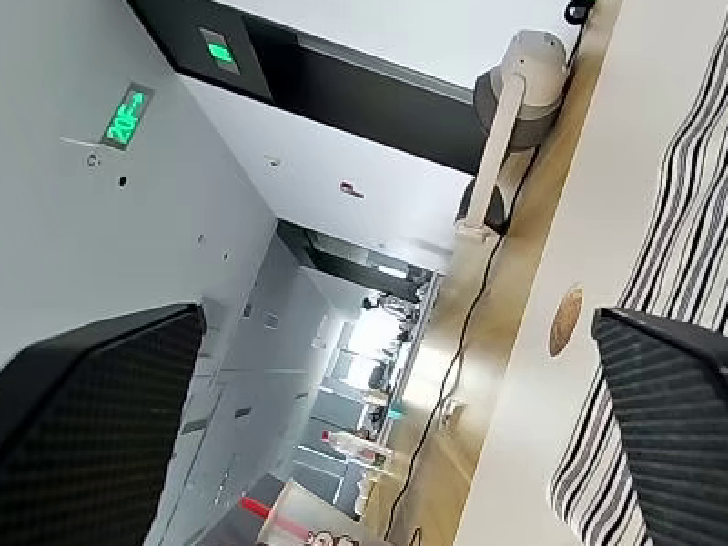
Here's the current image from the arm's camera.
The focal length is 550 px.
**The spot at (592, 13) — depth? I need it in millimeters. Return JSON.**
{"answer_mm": 679}

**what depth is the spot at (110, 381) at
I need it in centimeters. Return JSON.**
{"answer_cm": 7.2}

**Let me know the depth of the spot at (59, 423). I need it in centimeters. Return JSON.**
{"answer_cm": 6.3}

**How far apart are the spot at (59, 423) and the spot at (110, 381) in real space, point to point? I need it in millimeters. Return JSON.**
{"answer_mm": 10}

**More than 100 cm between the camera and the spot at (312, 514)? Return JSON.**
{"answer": false}

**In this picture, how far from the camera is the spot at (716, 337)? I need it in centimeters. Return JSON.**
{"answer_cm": 7.0}

